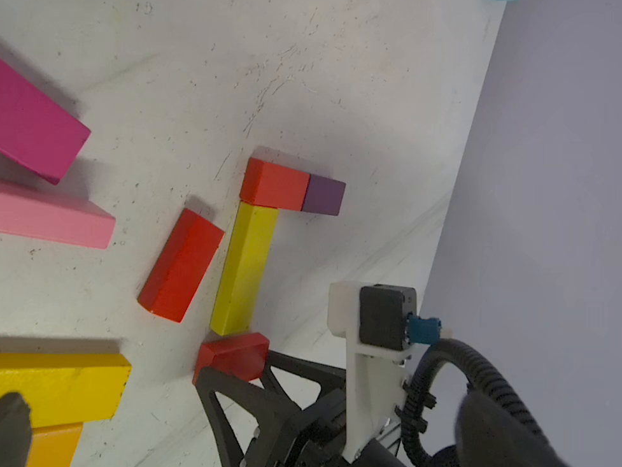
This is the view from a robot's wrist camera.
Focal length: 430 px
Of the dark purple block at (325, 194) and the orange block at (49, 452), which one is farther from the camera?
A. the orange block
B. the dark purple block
B
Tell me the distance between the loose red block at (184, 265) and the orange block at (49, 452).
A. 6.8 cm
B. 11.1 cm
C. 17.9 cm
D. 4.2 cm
B
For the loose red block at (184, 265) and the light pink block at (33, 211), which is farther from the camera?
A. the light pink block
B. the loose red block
B
